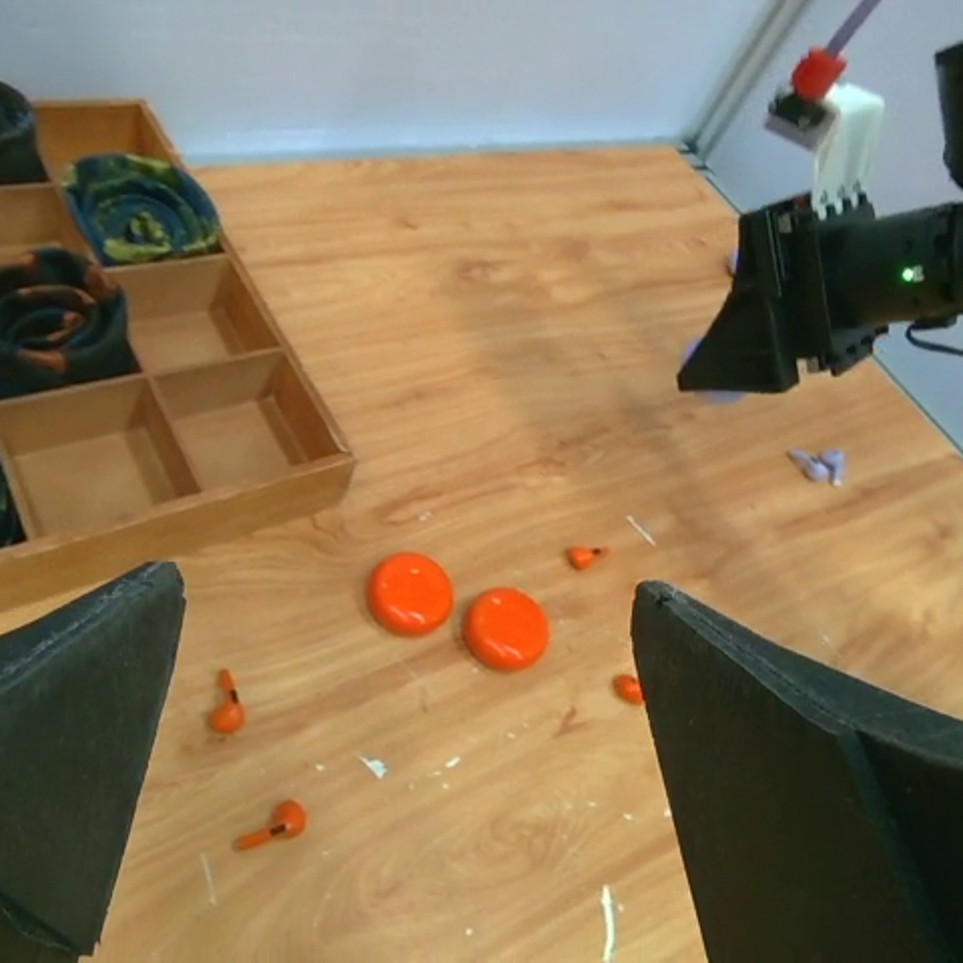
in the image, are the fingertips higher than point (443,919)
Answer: yes
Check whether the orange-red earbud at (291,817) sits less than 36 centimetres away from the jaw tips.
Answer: yes
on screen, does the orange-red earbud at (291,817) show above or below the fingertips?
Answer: below
